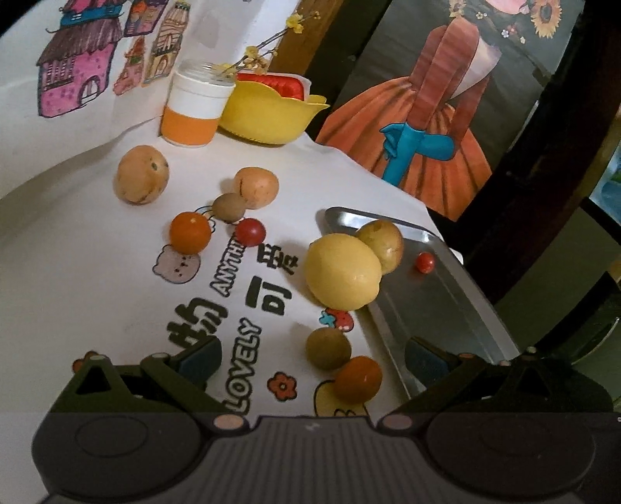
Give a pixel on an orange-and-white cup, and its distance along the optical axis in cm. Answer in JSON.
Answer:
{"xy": [194, 112], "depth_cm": 29.5}

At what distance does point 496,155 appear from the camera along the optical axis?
2.617 feet

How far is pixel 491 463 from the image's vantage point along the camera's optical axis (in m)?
0.04

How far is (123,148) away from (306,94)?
0.918 feet

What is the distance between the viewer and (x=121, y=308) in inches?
5.61

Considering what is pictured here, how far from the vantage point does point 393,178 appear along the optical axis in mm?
879

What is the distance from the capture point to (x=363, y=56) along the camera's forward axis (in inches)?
24.69

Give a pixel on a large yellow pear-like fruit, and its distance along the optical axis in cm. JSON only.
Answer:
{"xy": [342, 271], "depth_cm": 20.1}

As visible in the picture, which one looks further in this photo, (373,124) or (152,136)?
(373,124)

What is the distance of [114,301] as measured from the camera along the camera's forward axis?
14.3 cm

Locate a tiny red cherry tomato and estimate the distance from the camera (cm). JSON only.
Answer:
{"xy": [425, 262], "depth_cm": 32.6}

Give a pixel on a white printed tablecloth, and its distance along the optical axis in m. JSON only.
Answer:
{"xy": [77, 271], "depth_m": 0.140}

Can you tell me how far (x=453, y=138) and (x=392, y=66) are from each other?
305 mm

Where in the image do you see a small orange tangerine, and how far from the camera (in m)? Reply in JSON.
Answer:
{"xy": [358, 378], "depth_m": 0.158}

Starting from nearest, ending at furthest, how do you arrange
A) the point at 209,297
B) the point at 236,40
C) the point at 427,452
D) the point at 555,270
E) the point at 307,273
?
the point at 427,452 < the point at 209,297 < the point at 307,273 < the point at 236,40 < the point at 555,270

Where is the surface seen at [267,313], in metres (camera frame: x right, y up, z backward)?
(-0.031, -0.031, -0.195)

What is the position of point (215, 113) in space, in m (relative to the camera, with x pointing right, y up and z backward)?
(-0.125, 0.199, -0.316)

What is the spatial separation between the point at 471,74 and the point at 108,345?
100.5cm

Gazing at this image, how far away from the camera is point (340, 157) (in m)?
0.56

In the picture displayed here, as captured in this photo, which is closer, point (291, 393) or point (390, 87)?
point (291, 393)

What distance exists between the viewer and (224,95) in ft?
0.98

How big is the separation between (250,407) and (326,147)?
0.55m

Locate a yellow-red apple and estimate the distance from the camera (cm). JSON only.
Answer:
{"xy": [380, 245], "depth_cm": 26.1}
